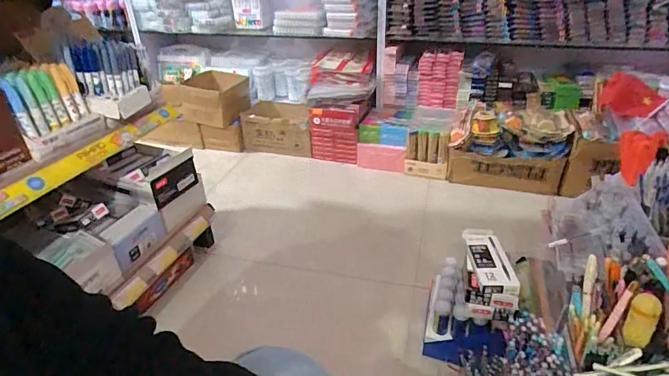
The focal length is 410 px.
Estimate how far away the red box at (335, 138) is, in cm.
165.8
